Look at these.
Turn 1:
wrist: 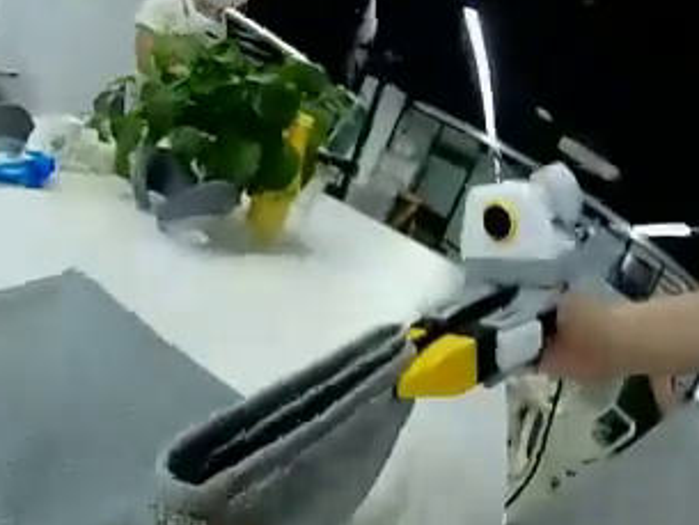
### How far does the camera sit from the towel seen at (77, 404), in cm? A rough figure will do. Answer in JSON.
{"answer_cm": 21}

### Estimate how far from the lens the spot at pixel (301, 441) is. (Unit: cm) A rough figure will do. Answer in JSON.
{"answer_cm": 15}

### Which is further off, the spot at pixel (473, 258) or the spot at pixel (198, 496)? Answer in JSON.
{"answer": "spot at pixel (473, 258)"}

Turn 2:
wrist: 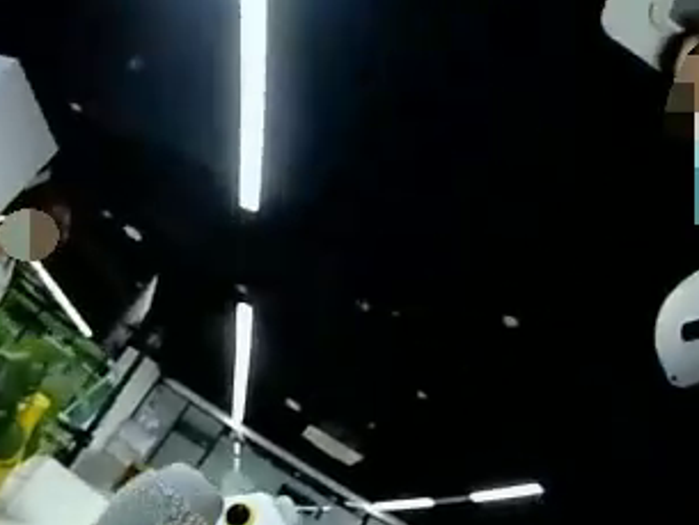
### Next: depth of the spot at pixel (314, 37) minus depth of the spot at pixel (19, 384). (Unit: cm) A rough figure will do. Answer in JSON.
{"answer_cm": 173}

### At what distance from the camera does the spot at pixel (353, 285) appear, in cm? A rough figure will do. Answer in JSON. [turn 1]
{"answer_cm": 79}

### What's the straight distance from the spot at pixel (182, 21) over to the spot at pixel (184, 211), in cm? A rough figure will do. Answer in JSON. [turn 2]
{"answer_cm": 181}

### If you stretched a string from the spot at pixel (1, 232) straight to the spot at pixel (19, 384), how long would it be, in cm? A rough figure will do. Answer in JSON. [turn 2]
{"answer_cm": 110}

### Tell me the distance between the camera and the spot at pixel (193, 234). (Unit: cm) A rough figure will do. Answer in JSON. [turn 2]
{"answer_cm": 412}

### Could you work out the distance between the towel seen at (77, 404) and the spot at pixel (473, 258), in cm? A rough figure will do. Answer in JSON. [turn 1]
{"answer_cm": 27}

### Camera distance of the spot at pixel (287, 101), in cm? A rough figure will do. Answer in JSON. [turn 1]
{"answer_cm": 69}

